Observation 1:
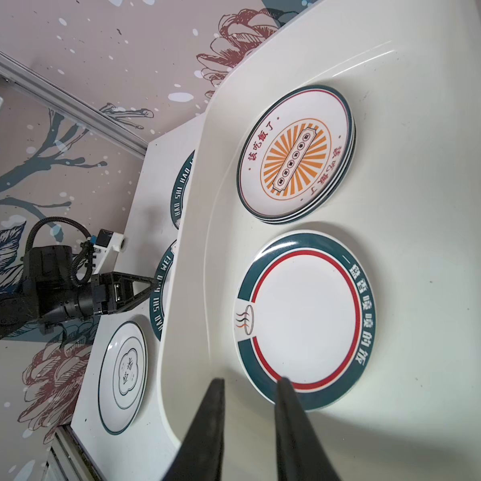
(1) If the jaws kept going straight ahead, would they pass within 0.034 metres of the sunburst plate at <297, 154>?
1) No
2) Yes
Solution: 1)
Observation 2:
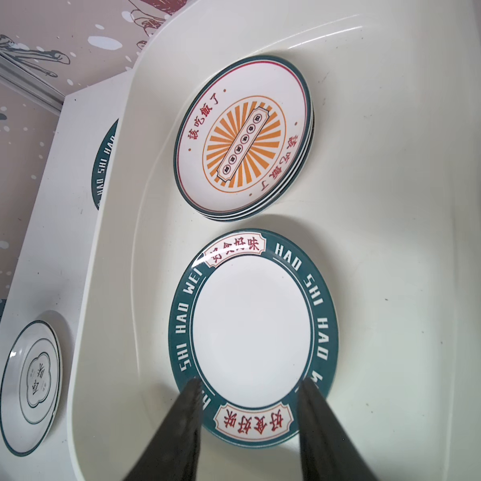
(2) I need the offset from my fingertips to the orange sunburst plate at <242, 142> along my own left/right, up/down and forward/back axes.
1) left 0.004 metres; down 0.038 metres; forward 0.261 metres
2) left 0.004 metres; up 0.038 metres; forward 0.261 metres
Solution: 2)
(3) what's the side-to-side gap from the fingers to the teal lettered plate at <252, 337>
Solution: Right 0.006 metres.
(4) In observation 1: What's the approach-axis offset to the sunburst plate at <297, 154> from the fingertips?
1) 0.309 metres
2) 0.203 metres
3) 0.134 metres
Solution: 1)
